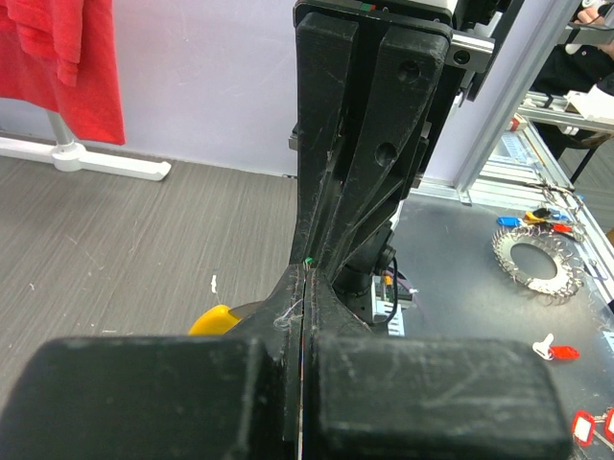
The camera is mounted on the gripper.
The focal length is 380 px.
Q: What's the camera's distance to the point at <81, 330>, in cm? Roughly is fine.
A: 48 centimetres
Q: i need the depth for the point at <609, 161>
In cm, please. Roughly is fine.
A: 247 centimetres
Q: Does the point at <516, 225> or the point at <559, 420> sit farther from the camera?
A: the point at <516, 225>
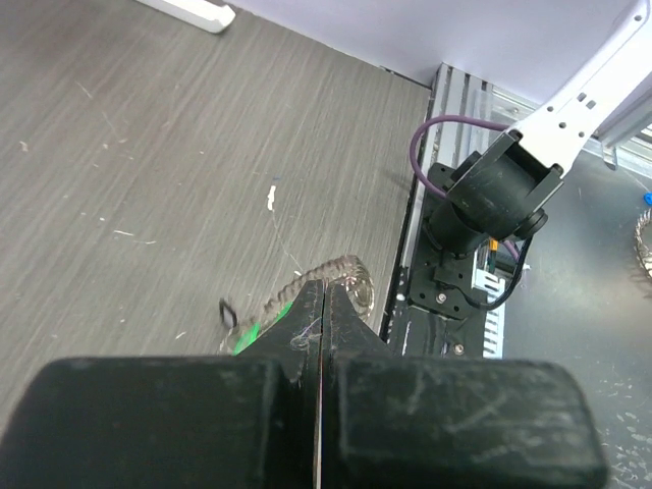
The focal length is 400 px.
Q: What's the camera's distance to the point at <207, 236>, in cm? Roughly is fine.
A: 39 centimetres
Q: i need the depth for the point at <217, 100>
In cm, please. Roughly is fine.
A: 47 centimetres
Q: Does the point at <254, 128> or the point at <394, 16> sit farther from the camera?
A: the point at <394, 16>
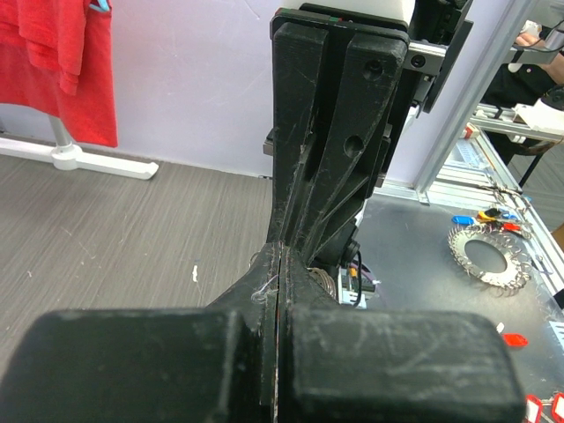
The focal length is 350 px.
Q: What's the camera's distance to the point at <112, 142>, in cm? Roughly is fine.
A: 58 centimetres
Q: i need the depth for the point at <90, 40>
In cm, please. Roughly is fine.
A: 46 centimetres
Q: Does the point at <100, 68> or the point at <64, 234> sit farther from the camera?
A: the point at <64, 234>
